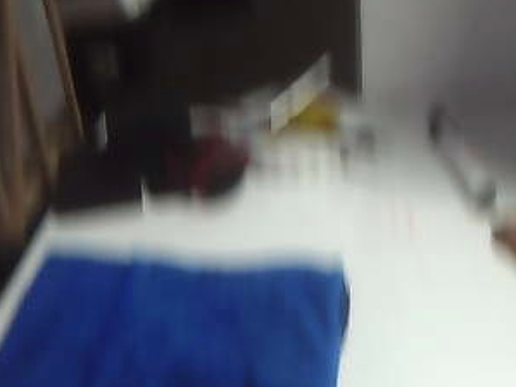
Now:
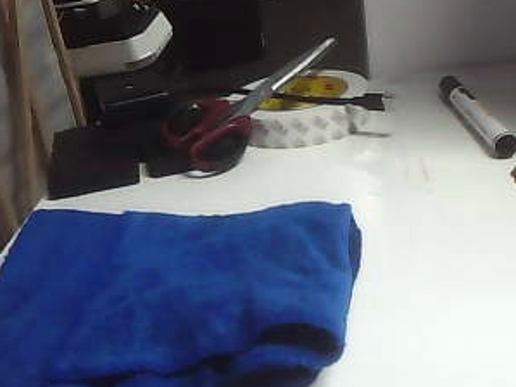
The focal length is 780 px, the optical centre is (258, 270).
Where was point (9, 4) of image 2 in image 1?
out of view
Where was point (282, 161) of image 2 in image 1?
[277, 192]
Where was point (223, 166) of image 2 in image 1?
[221, 193]
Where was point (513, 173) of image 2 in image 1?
[491, 230]
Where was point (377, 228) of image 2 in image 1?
[364, 285]
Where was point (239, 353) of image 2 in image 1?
out of view
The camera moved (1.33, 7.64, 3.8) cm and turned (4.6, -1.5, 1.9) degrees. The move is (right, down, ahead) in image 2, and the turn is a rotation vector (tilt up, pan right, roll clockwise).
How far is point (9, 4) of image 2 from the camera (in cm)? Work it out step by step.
Same point in image 1: out of view, so can't triangulate
Estimated depth ≈ 239.1 cm
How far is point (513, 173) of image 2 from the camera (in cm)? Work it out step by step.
Same point in image 1: (491, 230)
Lens distortion: small
With the camera's turn undone = (491, 230) rotated by (-4.6, 1.5, -1.9) degrees = (513, 284)
Shift in y = 284 - 173 = 111 px
Pixels from centre = 284 - 270 = 14 px
Depth = (focal length · move down - pixels from centre · move ahead) / shift = (780 · 7.64 - 14 · 3.8) / 111 = (5959.2 - 53.2) / 111 = 5906 / 111 = 53.2 cm
